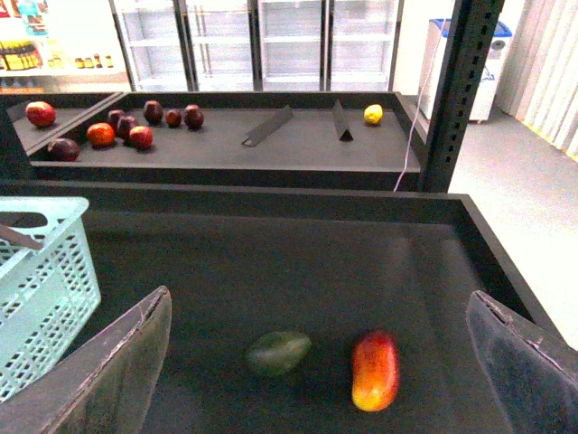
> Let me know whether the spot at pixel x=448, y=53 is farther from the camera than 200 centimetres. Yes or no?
no
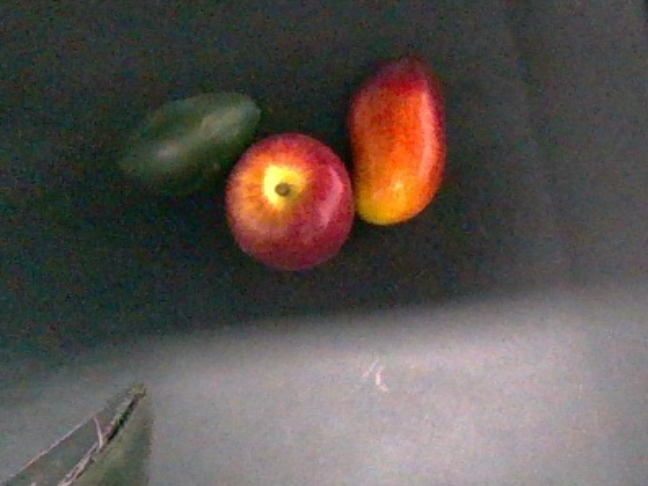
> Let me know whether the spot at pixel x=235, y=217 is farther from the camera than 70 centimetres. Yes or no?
no
